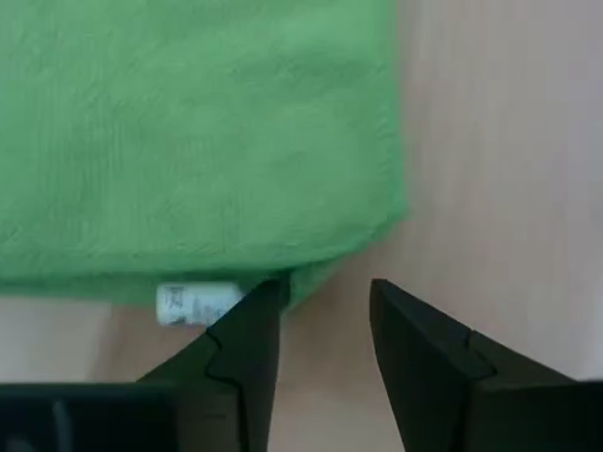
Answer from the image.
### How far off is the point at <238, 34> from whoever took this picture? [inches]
I'd say 4.6 inches.

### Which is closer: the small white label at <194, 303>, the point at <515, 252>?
That's the small white label at <194, 303>.

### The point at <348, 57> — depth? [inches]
I'd say 4.7 inches.

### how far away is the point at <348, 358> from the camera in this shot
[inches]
That's 4.8 inches.

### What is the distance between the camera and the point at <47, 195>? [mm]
Its depth is about 108 millimetres.

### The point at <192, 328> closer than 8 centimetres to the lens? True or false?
false

